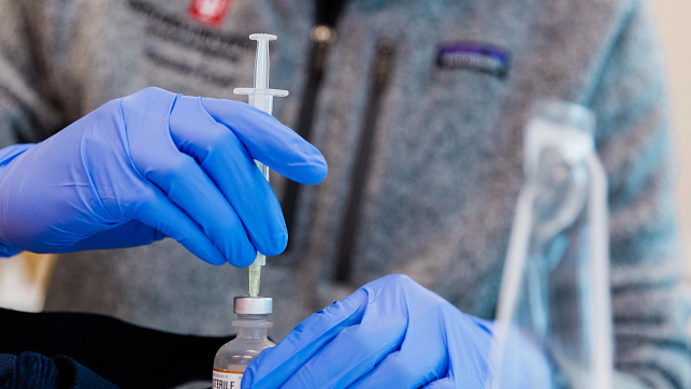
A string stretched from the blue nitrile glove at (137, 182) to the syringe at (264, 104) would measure 7.2 centimetres.
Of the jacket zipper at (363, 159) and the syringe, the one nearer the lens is the syringe.
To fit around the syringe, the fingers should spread 2.1 centimetres.
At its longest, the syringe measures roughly 12.2 centimetres.
